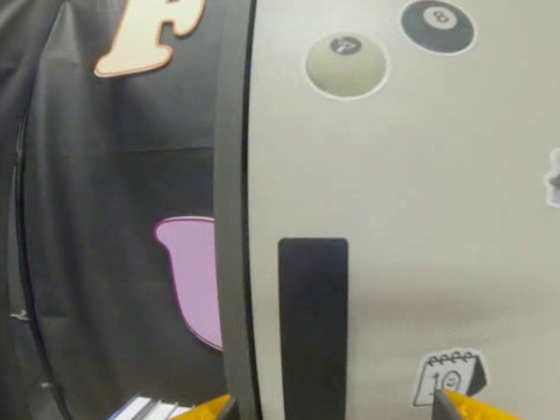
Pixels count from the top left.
Query: Where along the depth axis is the little calendar page @ x=449, y=377, counting from the camera in centimeters? A rough figure will do.
Result: About 18 cm
Query: Which has more distance from the camera: the point at x=210, y=239 or the pale billiard ball @ x=346, y=65?
Result: The point at x=210, y=239
Query: What's the camera depth reading for the long black vertical handle strip @ x=313, y=354 in centimeters? A rough figure will do.
Result: About 19 cm
Query: Tell which is farther away: the point at x=55, y=404 or the black billiard ball @ x=438, y=25.
Result: The point at x=55, y=404
